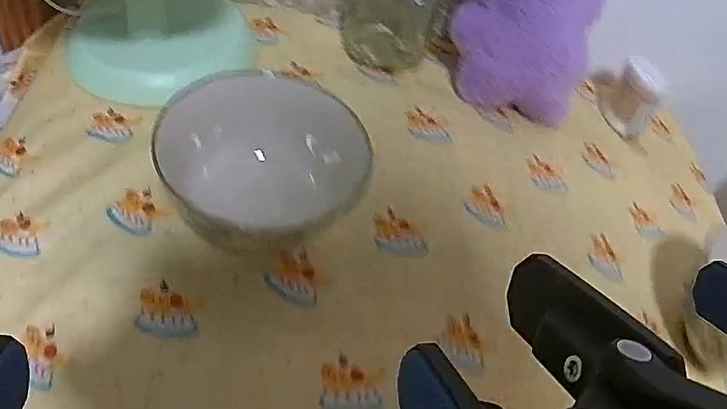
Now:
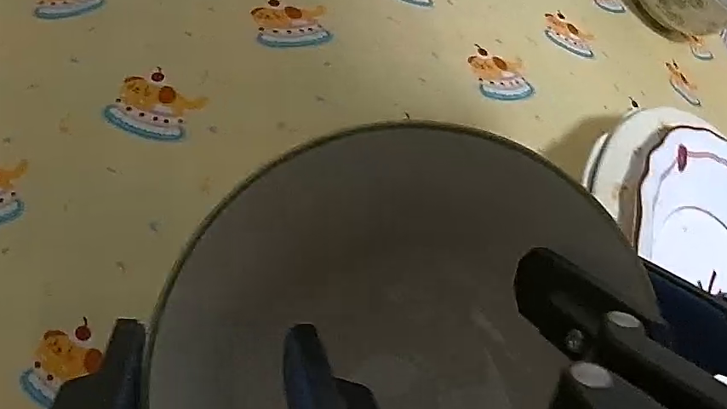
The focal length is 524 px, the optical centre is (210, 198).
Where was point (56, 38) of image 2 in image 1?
[149, 356]
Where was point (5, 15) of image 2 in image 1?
[108, 314]
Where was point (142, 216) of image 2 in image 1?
out of view
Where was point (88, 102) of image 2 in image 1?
out of view
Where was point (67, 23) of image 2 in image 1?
[161, 342]
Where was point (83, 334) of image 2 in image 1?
out of view
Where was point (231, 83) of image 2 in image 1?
out of view
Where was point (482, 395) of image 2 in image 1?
out of view
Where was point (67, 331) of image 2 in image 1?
out of view
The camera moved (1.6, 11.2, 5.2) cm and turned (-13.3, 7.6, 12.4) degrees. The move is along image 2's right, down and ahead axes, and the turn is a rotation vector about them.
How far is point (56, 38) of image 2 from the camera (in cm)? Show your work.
Match in image 1: (149, 356)
Lens distortion: too large to triangulate
Depth ≈ 24.5 cm
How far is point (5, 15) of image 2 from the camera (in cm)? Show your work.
Match in image 1: (108, 314)
Lens distortion: too large to triangulate
Depth ≈ 25.2 cm
